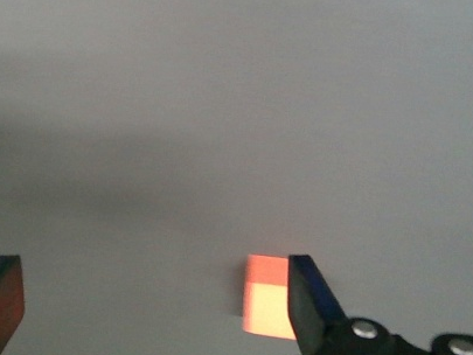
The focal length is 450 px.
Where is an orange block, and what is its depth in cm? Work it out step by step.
Position in the image: (264, 299)
Edges: (269, 256), (269, 335)
Size in pixels = 335 − 256 = 79 px
Real size ≈ 8.6 cm
Depth = focal length × real size / size in pixels = 450 × 8.6 / 79 = 49.0 cm
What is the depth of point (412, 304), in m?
0.523
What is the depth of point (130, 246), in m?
0.577
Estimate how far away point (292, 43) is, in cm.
49.3
